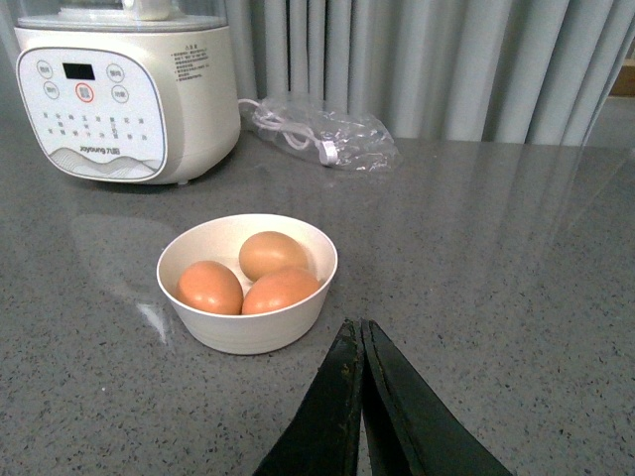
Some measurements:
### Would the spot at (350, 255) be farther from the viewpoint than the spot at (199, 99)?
Nope.

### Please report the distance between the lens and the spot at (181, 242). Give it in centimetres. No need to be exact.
28

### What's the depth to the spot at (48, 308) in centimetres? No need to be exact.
29

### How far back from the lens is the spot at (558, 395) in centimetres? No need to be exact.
23

